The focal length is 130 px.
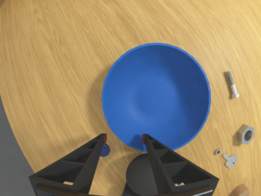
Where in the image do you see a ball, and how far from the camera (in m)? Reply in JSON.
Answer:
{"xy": [141, 176], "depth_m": 0.144}

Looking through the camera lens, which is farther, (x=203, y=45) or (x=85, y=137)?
(x=85, y=137)

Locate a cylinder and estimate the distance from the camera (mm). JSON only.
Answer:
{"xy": [237, 190], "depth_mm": 170}

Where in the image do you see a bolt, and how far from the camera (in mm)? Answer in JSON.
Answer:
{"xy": [232, 85], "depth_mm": 168}

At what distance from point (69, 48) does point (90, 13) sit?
3.02 inches

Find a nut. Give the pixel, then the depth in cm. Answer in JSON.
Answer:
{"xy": [218, 152], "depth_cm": 18.4}

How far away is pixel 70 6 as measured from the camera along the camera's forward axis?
0.20m

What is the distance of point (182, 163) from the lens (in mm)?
85

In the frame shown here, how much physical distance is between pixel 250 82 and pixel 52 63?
37.3 centimetres

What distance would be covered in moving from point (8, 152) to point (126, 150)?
2006 millimetres

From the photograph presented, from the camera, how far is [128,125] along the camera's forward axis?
0.18 m

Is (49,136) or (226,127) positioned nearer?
(226,127)

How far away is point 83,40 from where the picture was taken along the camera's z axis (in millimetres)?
205

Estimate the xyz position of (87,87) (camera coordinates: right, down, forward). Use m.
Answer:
(-0.070, -0.017, 0.209)

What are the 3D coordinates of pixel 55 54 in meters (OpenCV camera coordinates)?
(-0.142, -0.084, 0.214)

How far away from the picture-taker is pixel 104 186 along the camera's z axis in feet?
0.72

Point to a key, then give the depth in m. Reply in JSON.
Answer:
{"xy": [230, 160], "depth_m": 0.180}

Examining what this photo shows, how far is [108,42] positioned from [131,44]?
38 mm

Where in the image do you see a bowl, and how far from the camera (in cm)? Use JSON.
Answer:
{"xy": [156, 96], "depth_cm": 19.1}

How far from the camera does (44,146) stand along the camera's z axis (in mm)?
233

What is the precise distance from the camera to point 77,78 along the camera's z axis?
210 mm

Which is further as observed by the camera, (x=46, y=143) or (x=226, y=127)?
(x=46, y=143)

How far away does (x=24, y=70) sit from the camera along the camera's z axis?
0.23 meters
